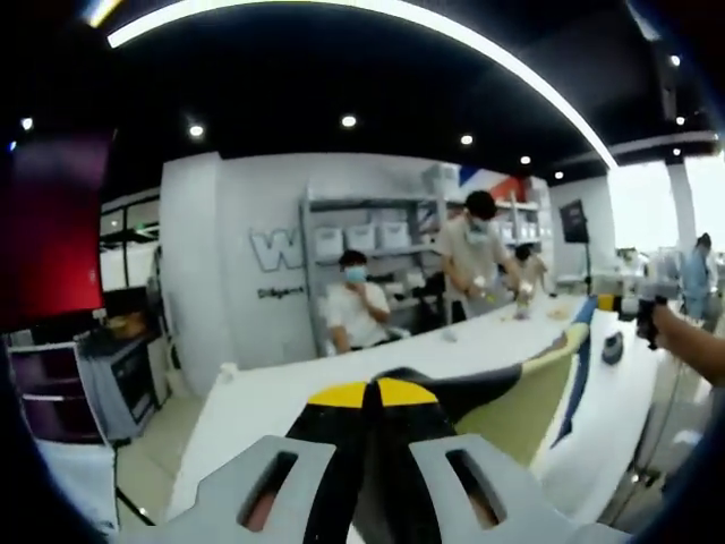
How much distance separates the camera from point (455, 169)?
Measured from the camera, point (455, 169) is 2796 mm away.
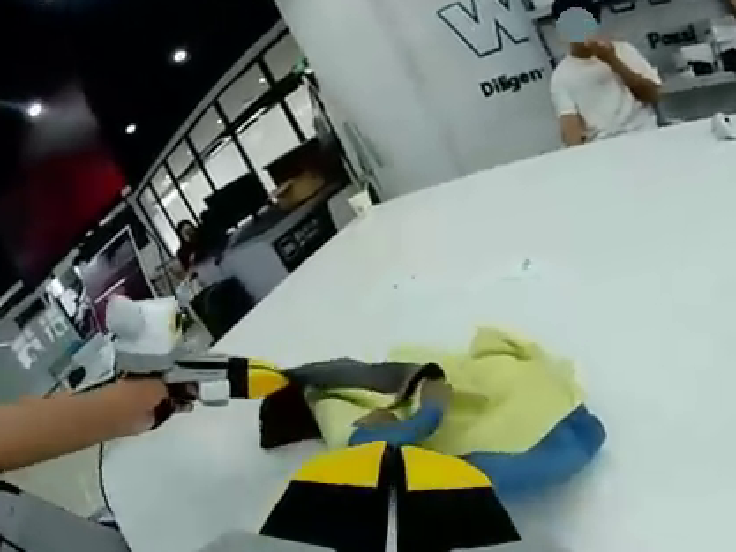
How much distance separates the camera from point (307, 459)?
Measured from the camera, point (307, 459) is 376 mm away.
